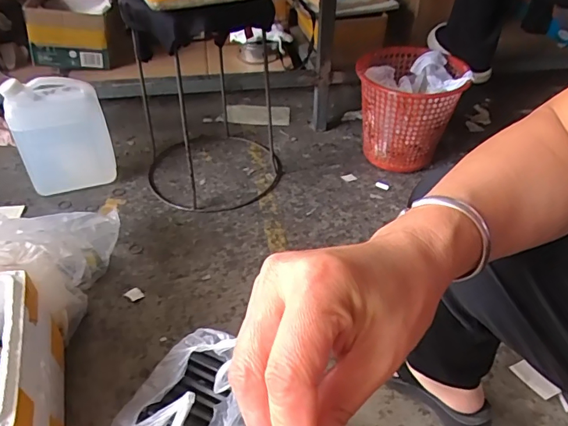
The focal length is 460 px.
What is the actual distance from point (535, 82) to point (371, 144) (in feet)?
2.77

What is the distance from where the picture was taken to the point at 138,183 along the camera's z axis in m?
1.16

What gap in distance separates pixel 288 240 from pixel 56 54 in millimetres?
761

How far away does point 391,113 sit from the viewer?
113.3 cm

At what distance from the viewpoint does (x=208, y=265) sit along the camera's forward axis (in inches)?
37.98

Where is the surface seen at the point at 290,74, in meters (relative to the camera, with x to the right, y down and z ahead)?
(0.020, -0.406, 1.351)

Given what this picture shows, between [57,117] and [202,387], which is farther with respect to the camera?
[57,117]

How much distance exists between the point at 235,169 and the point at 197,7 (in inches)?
19.13

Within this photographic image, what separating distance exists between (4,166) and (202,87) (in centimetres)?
53.8

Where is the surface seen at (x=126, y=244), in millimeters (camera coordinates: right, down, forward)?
(-340, 67, 994)

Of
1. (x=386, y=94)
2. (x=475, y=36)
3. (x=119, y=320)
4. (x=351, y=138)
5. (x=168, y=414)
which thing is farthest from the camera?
(x=351, y=138)

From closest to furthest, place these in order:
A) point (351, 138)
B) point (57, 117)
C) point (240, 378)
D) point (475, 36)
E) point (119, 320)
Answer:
point (240, 378)
point (119, 320)
point (57, 117)
point (475, 36)
point (351, 138)

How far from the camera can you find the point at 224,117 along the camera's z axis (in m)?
1.41

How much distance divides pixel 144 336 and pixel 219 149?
63.7 cm

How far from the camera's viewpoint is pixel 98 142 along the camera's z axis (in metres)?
1.10

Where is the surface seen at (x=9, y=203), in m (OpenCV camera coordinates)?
(-0.640, -0.022, 1.070)

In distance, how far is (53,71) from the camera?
1223mm

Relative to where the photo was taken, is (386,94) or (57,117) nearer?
(57,117)

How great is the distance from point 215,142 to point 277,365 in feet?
4.01

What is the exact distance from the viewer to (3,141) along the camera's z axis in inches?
48.23

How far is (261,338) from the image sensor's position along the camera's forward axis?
186 mm

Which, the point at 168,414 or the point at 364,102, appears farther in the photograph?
the point at 364,102

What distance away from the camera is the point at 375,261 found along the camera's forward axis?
0.658 ft
